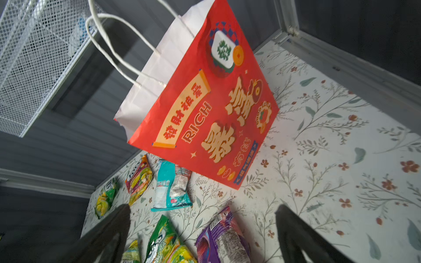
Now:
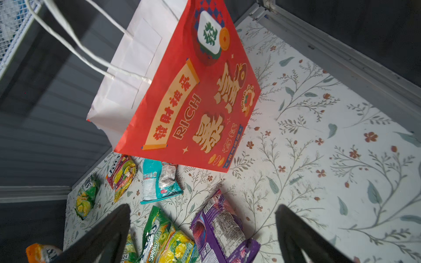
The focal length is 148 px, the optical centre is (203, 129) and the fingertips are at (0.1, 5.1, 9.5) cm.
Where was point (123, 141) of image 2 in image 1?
[136, 135]
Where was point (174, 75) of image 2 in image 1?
[187, 82]
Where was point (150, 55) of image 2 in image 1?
[173, 70]
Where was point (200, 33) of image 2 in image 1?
[214, 49]
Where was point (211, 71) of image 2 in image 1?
[223, 83]
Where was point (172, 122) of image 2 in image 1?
[182, 124]
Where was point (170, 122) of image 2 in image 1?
[180, 124]
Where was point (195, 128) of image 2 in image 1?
[204, 134]
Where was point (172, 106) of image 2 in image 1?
[183, 109]
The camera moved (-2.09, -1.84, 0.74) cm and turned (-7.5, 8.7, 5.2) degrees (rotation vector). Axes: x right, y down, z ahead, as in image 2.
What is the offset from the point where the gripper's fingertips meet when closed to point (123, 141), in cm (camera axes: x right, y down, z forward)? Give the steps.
In image 1: (136, 135)
Lens distortion: small
Corrected for the turn = (136, 135) rotated by (7.5, -8.7, -5.2) degrees = (107, 123)
Parallax in y = 123 - 141 = -18 px
Pixels from centre = 123 - 129 = -6 px
Depth = (focal length * move down - pixels from centre * move ahead) / parallax = (148 * (-1.84) - (-6) * 0.74) / (-18) = (-272.32 - (-4.44)) / (-18) = -267.88 / (-18) = 14.9 cm
Right of the camera = (x - centre x) * depth / focal length = (123 - 203) * 14.9 / 148 = -8.1 cm
Down from the camera = (y - centre y) * depth / focal length = (141 - 129) * 14.9 / 148 = 1.2 cm
From the fingertips = (right, down, depth) - fingertips = (-8.1, 1.2, 14.9) - (0.1, 5.1, 9.5) = (-8.2, -3.9, 5.4) cm
If I closed now, would that point be between the fingertips? no
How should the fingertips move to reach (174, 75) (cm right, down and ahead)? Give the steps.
In image 1: (187, 82)
Lens distortion: small
Corrected for the turn = (187, 82) rotated by (7.5, -8.7, -5.2) degrees = (157, 61)
Parallax in x = 157 - 174 = -17 px
Pixels from centre = 157 - 203 = -46 px
Depth = (focal length * move right - pixels from centre * move ahead) / parallax = (148 * (-2.09) - (-46) * 0.74) / (-17) = (-309.32 - (-34.04)) / (-17) = -275.28 / (-17) = 16.2 cm
Right of the camera ~ -3.2 cm
Down from the camera ~ -5.5 cm
From the fingertips = (right, down, depth) - fingertips = (-3.2, -5.5, 16.2) - (0.1, 5.1, 9.5) = (-3.3, -10.6, 6.7) cm
If I closed now, would that point be between the fingertips? no
